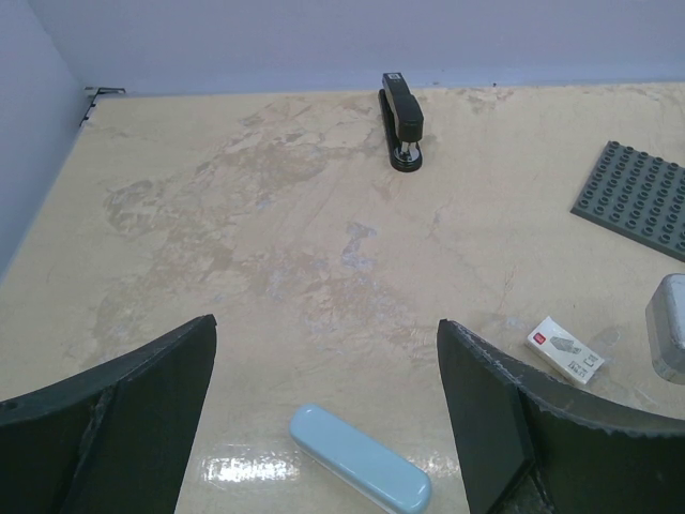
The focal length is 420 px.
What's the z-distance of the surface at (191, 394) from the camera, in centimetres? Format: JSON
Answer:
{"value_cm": 12.2}
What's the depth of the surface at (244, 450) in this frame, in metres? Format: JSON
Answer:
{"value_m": 0.312}
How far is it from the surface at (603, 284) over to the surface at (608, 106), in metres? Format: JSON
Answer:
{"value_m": 0.289}
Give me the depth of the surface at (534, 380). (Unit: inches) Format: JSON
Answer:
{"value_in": 3.5}
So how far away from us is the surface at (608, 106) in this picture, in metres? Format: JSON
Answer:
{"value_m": 0.540}
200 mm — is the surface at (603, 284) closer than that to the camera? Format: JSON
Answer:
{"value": false}
